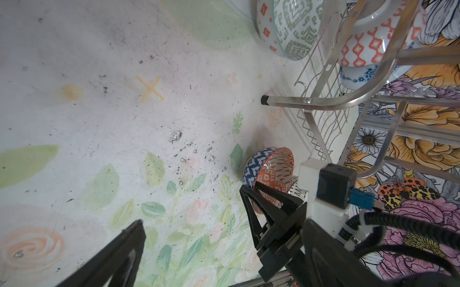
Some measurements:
### What sign is the yellow cross @ <151, 88>'s horizontal offset from centre if leftward counts as positive, positive or negative? Return JSON.
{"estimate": "positive"}

### If I add a logo on one half, which half keeps it off the yellow cross @ <151, 88>, left or right? Return JSON.
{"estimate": "right"}

